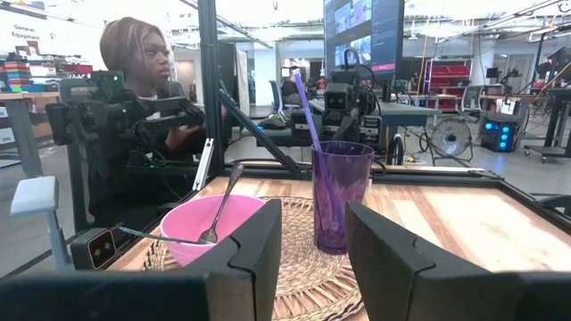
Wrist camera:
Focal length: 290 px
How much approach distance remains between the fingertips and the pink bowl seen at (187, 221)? Projected onto the approach axis, the distance from the fingertips to the pink bowl seen at (187, 221) comes to 27.5cm.
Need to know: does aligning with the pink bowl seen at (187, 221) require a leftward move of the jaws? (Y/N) Y
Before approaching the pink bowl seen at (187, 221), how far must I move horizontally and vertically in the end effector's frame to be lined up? The sideways and vertical offset from the gripper's axis to the pink bowl seen at (187, 221) is 15.9cm to the left and 17.6cm down.
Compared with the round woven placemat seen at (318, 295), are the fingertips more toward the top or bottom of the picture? The fingertips are nearer the top of the picture than the round woven placemat seen at (318, 295).
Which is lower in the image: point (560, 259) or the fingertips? Point (560, 259) is lower in the image.
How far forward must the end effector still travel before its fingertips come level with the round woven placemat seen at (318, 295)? The approach depth from the fingertips to the round woven placemat seen at (318, 295) is about 17.6cm.
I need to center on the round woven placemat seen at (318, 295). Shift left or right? For alignment with the round woven placemat seen at (318, 295), the direction of travel is right.
